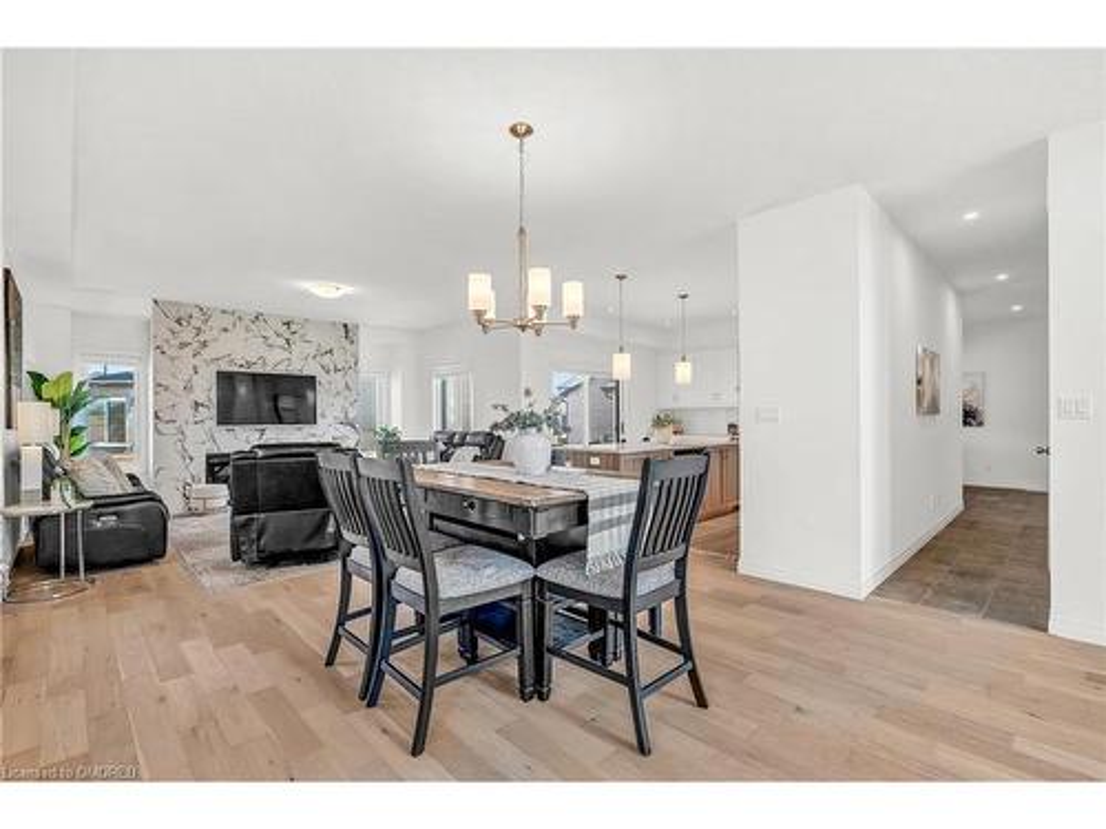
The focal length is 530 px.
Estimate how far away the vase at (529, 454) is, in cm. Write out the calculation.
Opposite edges: (531, 428), (531, 475)
True size ≈ 22.6 cm
Size in pixels = 475 − 428 = 47 px
Distance = focal length × true size / size in pixels = 530 × 22.6 / 47 = 254.9 cm
